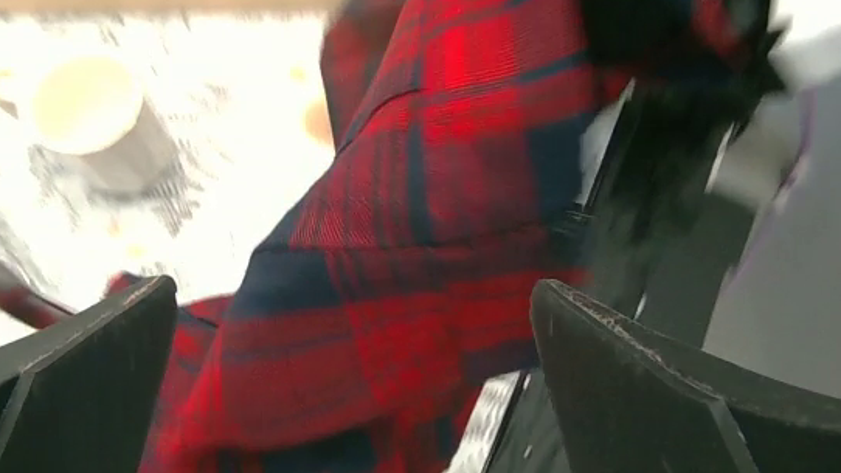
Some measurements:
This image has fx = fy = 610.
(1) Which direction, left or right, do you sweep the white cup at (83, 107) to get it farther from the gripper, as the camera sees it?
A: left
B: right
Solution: A
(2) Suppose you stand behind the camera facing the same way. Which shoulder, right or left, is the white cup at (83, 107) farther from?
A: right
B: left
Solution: A
